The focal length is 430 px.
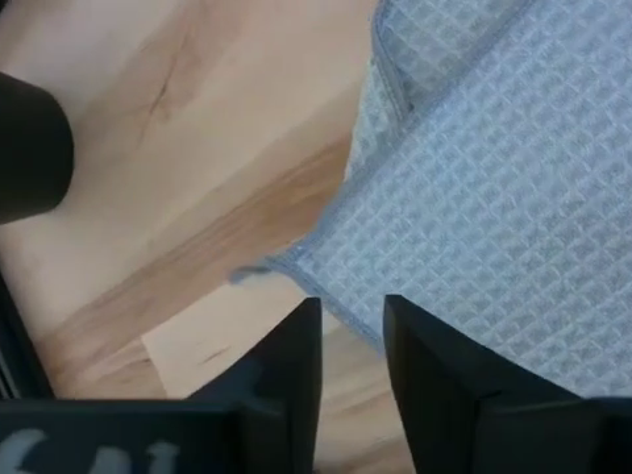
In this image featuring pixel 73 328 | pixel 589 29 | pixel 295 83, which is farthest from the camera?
pixel 73 328

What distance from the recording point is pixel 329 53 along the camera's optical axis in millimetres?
180

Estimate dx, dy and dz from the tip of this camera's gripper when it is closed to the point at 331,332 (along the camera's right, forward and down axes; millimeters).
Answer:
(-2, 87, 24)

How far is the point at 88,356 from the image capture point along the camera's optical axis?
0.280 metres

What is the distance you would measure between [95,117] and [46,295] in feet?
0.436

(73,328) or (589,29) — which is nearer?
(589,29)

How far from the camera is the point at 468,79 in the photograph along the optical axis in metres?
0.159

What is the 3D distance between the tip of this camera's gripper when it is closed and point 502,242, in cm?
8.2

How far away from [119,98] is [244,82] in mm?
86

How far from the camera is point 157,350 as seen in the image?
0.250 meters

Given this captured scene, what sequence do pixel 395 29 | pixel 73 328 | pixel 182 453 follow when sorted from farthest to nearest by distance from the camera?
pixel 73 328 → pixel 395 29 → pixel 182 453

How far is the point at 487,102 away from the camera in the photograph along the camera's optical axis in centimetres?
15.7

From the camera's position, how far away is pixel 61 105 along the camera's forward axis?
0.853ft

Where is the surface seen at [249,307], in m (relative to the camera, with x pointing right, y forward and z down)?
(-0.034, 0.216, 0.036)

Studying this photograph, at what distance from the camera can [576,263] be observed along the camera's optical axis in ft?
0.495

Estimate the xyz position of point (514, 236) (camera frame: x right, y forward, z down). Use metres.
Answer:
(0.073, 0.158, 0.000)

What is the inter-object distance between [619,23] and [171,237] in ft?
0.697

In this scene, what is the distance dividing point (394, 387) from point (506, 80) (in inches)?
4.64

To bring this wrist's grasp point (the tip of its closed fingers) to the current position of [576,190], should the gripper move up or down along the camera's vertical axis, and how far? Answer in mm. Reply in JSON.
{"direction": "up", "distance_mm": 36}

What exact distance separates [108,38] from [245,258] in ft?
0.485

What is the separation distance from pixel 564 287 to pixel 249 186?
139mm

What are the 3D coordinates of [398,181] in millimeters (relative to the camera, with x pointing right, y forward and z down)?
(33, 175, -23)

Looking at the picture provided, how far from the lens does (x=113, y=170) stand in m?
0.247

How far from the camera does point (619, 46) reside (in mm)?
138

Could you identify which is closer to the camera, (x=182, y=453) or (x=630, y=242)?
(x=182, y=453)

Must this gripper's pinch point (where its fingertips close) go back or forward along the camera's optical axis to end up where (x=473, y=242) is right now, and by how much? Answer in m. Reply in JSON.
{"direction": "forward", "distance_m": 0.056}

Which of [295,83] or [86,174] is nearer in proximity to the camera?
[295,83]
